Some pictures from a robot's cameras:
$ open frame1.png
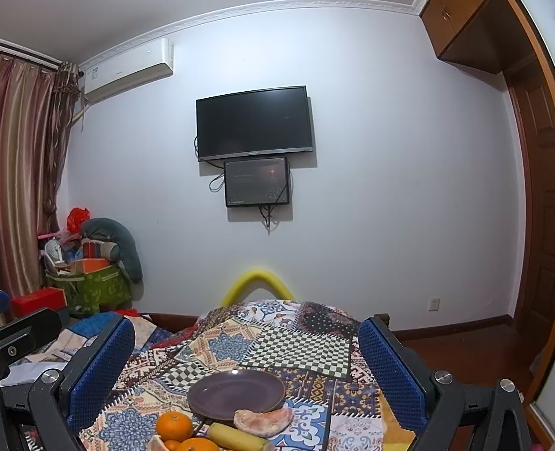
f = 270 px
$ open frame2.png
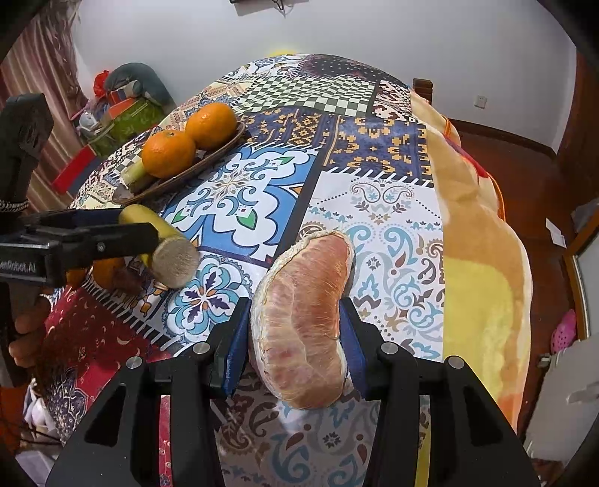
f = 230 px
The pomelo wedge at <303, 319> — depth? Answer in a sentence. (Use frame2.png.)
From the lens, the pomelo wedge at <303, 319> is about 10cm away.
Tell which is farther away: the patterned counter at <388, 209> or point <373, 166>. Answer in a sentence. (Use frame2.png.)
For the patterned counter at <388, 209> versus point <373, 166>, the deeper object is point <373, 166>.
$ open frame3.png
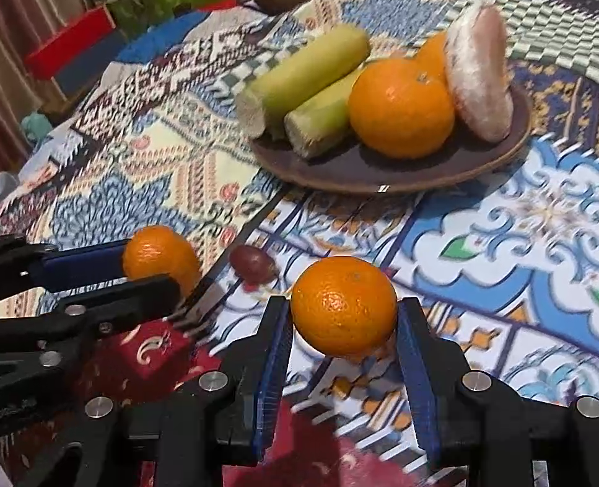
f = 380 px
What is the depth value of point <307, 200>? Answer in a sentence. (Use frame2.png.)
From the lens, point <307, 200> is about 17cm away.
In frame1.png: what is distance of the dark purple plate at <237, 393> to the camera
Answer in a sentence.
The camera is separated from the dark purple plate at <237, 393> by 45cm.
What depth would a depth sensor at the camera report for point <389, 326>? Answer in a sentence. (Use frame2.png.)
Along the camera's viewing axis, point <389, 326> is 11cm out.
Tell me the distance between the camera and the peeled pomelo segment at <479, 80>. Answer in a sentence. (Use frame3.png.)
Seen from the camera, the peeled pomelo segment at <479, 80> lies at a depth of 17cm.
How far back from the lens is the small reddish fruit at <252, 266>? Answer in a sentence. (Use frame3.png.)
The distance from the camera to the small reddish fruit at <252, 266> is 19cm.
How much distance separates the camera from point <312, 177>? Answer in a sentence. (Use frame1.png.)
From where the picture was taken, point <312, 177> is about 162cm away.
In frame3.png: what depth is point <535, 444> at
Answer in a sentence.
Relative to the camera, point <535, 444> sits at a depth of 6cm.
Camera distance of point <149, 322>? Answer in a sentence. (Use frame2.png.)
From where the picture was taken, point <149, 322> is about 12cm away.
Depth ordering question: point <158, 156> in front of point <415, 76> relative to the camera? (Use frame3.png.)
no
